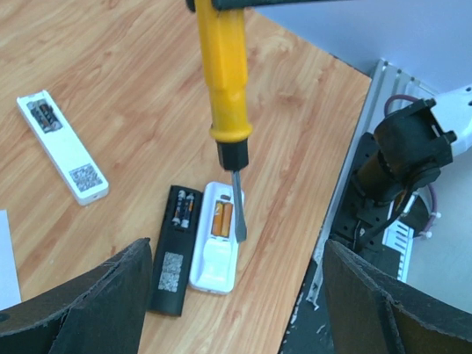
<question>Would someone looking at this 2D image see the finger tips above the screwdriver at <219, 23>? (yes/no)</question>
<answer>no</answer>
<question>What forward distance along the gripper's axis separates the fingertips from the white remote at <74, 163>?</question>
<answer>21.0 centimetres</answer>
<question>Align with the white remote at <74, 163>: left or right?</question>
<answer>left</answer>
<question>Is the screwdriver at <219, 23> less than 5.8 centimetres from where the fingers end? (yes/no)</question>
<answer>no</answer>
